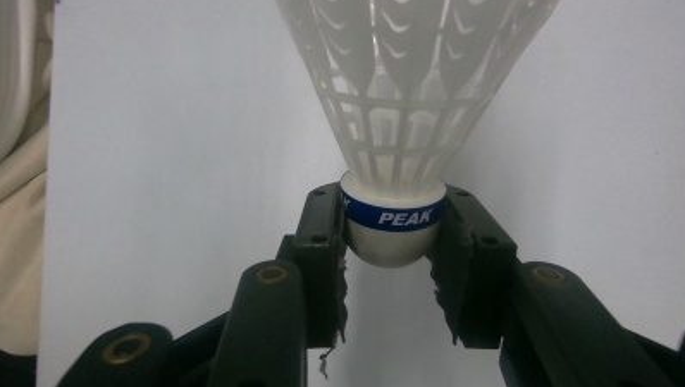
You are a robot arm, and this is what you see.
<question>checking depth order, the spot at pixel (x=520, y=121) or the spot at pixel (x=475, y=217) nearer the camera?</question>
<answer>the spot at pixel (x=475, y=217)</answer>
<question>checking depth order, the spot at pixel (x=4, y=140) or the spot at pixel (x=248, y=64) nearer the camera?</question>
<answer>the spot at pixel (x=248, y=64)</answer>
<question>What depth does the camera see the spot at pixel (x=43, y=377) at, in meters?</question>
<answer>0.175 m</answer>
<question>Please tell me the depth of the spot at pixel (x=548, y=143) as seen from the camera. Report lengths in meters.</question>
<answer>0.202 m</answer>
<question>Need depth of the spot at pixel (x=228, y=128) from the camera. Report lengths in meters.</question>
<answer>0.184 m</answer>
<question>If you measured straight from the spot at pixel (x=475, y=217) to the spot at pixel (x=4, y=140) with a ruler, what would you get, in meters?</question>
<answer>0.266 m</answer>
